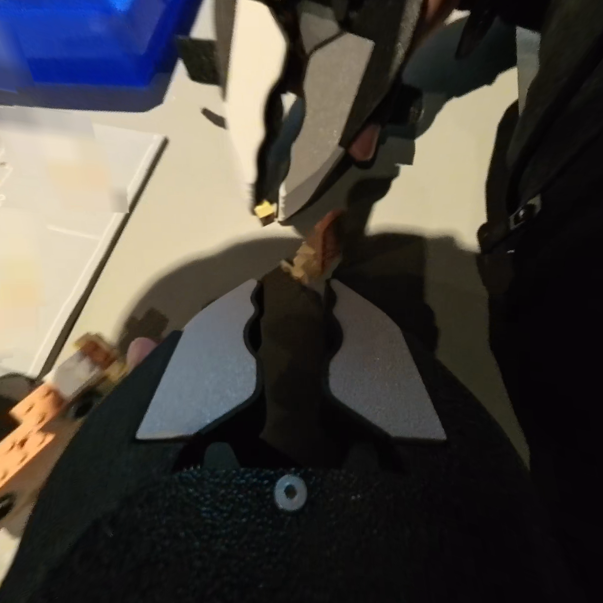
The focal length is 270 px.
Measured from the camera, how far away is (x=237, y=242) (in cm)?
17.7

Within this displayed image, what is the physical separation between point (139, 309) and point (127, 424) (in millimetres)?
120

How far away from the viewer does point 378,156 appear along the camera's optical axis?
0.195 metres

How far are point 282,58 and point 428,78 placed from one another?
0.481ft

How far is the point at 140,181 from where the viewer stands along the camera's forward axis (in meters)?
0.191

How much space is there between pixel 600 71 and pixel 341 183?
11.8 cm

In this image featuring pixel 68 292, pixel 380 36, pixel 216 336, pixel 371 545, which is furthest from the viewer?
pixel 68 292

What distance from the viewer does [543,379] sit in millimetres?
132

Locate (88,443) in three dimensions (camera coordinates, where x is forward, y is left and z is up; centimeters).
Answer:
(5.9, 4.7, -3.1)

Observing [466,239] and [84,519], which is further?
[466,239]

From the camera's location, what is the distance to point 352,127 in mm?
136

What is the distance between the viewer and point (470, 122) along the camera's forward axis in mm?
200

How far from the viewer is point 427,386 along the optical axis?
75 mm

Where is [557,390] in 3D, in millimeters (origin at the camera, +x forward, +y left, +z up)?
(124, -113, -40)

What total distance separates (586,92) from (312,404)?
6.77 inches

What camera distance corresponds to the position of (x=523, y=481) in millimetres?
55

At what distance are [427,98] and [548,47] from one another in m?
0.081

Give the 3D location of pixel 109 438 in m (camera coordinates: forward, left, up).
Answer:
(0.060, 0.043, -0.031)

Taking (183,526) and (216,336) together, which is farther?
(216,336)

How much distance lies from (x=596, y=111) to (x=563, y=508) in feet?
0.522

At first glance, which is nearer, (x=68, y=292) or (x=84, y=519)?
(x=84, y=519)

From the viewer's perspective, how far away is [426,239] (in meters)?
0.172

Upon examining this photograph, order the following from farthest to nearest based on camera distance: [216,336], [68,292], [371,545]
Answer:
[68,292] > [216,336] > [371,545]
